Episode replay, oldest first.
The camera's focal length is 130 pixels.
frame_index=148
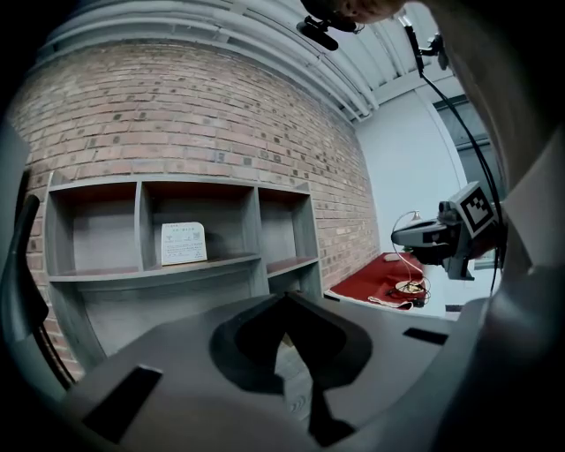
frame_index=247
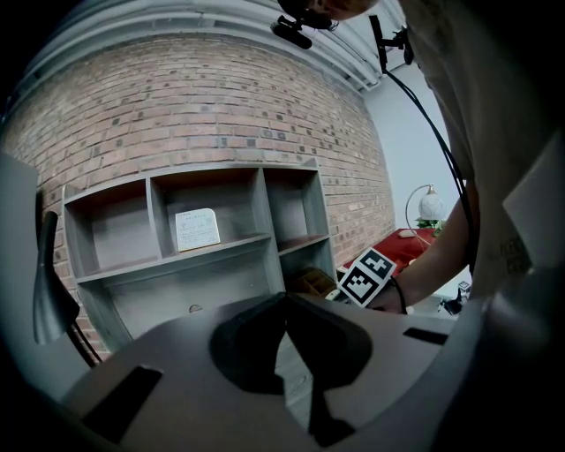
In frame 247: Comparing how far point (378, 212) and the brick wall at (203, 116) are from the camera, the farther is point (378, 212).
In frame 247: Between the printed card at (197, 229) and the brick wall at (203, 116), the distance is 48 cm.
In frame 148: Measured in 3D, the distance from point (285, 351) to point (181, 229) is 52 cm.
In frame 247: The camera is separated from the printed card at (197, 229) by 36 cm.
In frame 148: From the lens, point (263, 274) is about 38 cm away.
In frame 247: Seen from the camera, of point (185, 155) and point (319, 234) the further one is point (319, 234).
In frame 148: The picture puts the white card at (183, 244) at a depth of 32 cm.
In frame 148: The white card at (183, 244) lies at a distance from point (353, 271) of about 115 cm.
